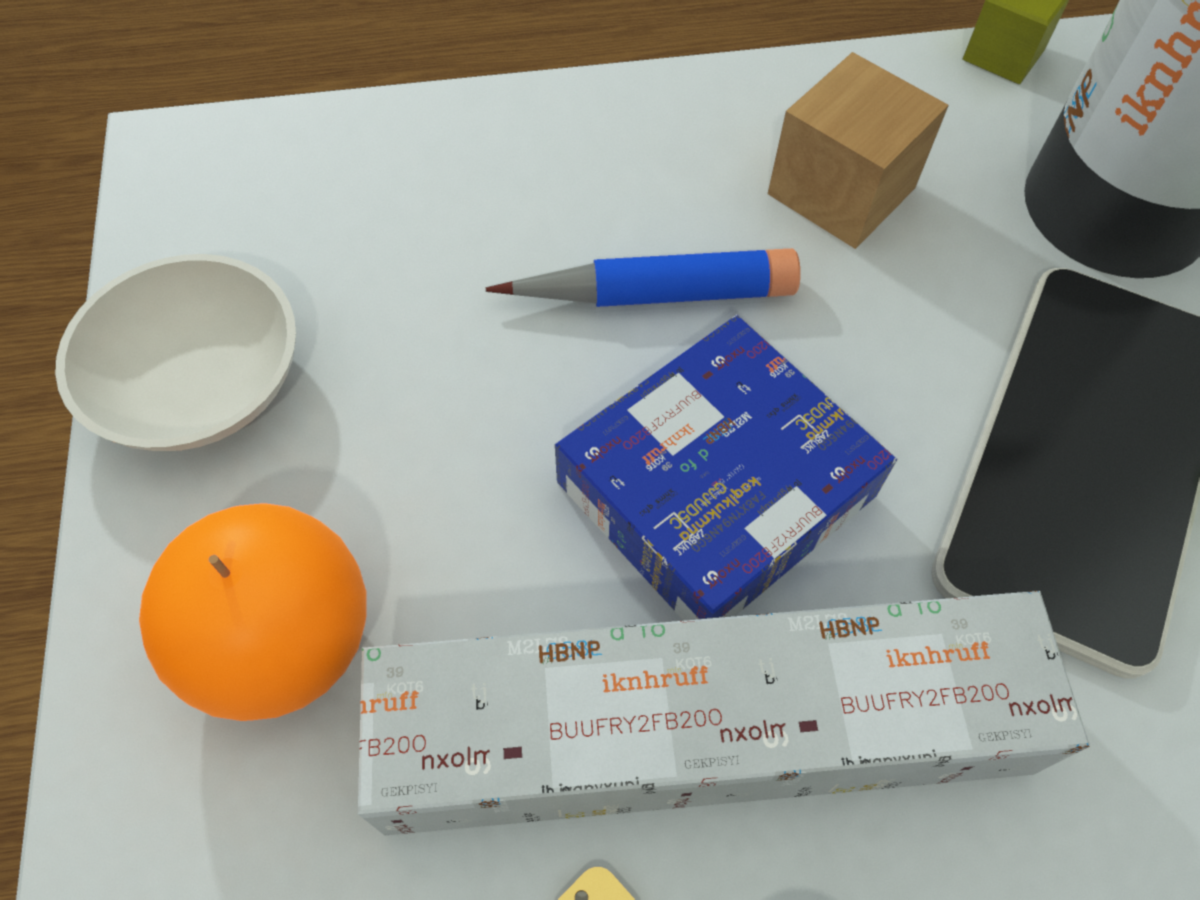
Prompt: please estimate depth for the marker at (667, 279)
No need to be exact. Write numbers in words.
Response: Thirty-seven centimetres

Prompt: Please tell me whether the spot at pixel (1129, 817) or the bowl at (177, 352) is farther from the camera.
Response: The bowl at (177, 352)

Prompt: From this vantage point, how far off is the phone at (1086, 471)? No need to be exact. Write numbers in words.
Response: Thirty-four centimetres

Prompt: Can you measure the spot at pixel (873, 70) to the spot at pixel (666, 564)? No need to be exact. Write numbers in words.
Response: Twenty-two centimetres

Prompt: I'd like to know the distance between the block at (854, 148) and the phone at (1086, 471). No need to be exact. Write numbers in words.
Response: Fourteen centimetres

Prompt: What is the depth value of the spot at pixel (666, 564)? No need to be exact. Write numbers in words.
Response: Thirty centimetres

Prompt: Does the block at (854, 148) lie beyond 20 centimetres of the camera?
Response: Yes

